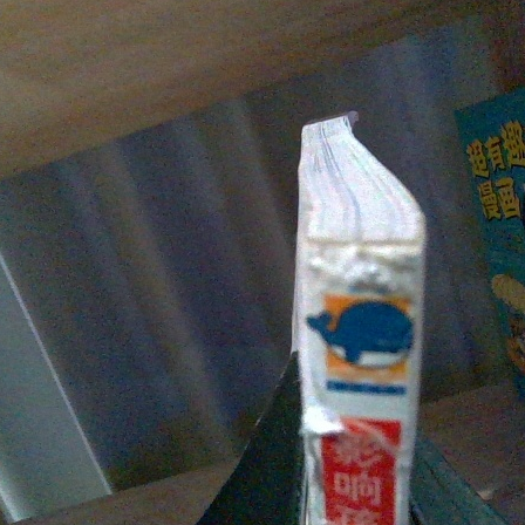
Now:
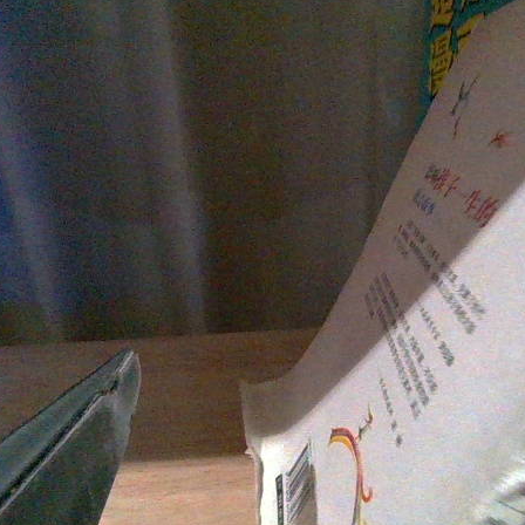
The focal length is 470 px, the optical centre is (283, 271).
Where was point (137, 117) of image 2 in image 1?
[264, 271]
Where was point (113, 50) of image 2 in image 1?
[240, 231]
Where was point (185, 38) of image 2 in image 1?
[288, 208]
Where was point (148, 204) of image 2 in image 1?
[283, 332]
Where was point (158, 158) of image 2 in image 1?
[285, 296]
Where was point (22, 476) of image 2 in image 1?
on the gripper
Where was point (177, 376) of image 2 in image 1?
hidden
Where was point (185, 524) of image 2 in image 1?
out of view
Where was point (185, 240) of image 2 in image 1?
hidden
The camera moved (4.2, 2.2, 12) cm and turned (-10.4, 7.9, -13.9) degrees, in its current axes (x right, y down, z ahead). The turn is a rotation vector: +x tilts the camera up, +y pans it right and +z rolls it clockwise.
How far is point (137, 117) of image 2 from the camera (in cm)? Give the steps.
In image 1: (264, 271)
Lens distortion: small
Corrected for the turn = (264, 271) rotated by (10.4, -7.9, 13.9) degrees = (209, 172)
Parallax in x = 209 - 137 = 72 px
Pixels from centre = 209 - 283 = -74 px
Depth = (focal length * move right - pixels from centre * move ahead) / parallax = (470 * 4.2 - (-74) * 12) / 72 = (1974 - (-888)) / 72 = 2862 / 72 = 39.8 cm
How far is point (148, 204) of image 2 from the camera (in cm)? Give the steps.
In image 1: (283, 332)
Lens distortion: small
Corrected for the turn = (283, 332) rotated by (10.4, -7.9, 13.9) degrees = (214, 238)
Parallax in x = 214 - 148 = 66 px
Pixels from centre = 214 - 283 = -69 px
Depth = (focal length * move right - pixels from centre * move ahead) / parallax = (470 * 4.2 - (-69) * 12) / 66 = (1974 - (-828)) / 66 = 2802 / 66 = 42.5 cm
